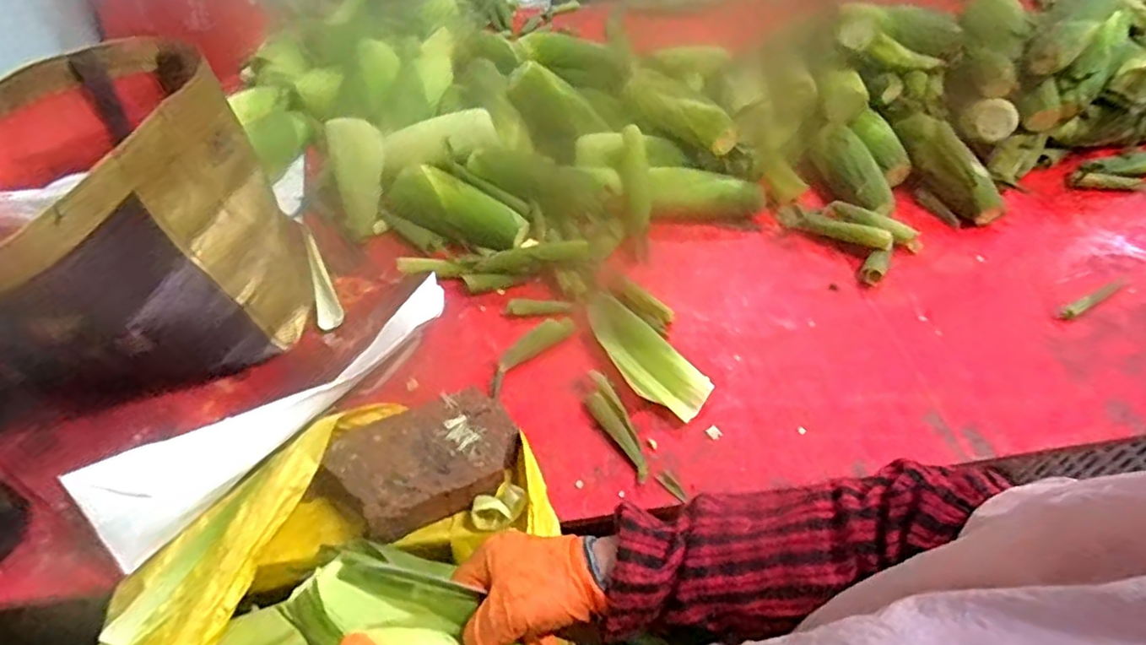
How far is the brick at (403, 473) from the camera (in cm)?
65.1
